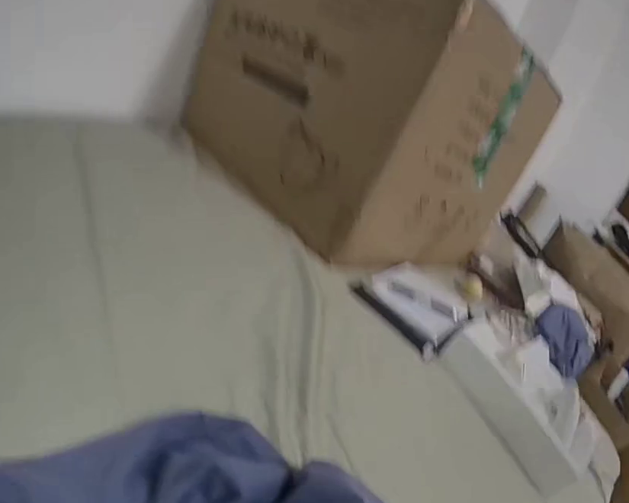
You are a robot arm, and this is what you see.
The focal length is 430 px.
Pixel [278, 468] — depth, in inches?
12.5 in.

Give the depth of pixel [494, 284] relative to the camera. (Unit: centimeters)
101.6 cm.

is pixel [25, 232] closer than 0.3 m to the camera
No.

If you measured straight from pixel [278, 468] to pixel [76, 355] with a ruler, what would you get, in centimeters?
20.6 cm.

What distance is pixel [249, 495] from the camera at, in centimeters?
28.4 cm.

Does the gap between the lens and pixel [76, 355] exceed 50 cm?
No.

